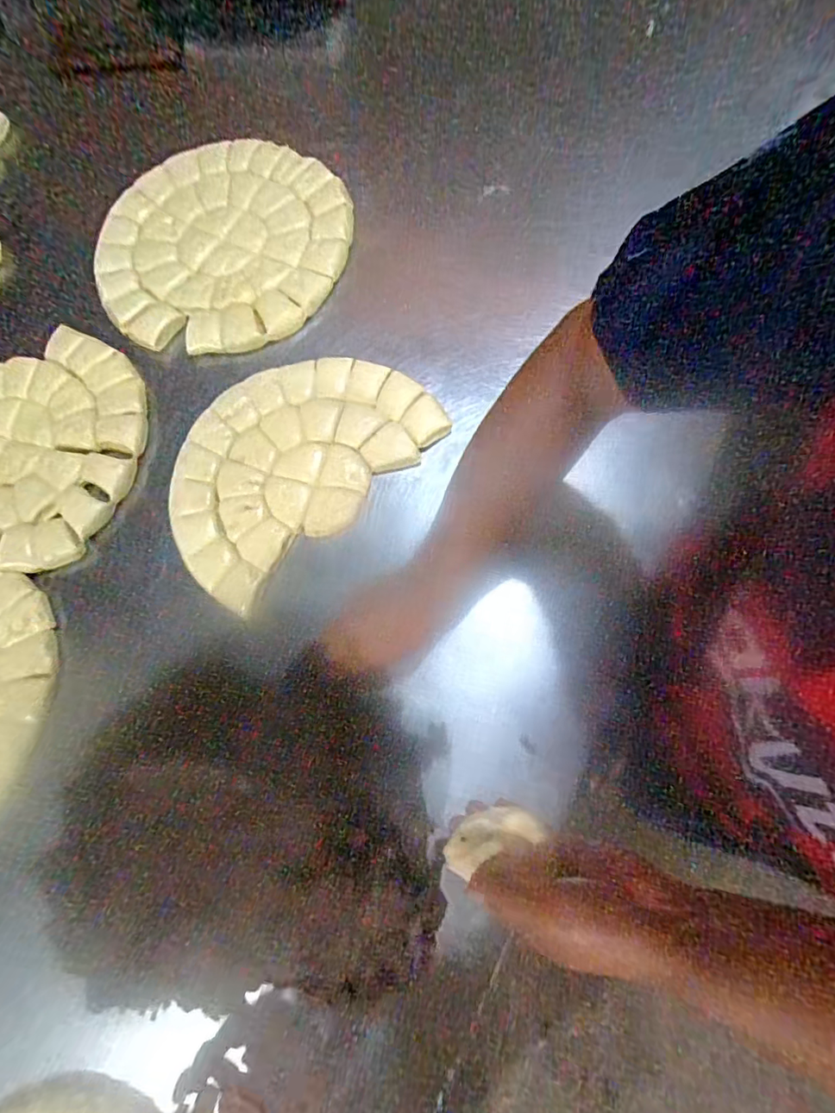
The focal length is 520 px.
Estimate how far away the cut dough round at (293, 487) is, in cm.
59.8
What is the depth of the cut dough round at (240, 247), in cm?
67.8
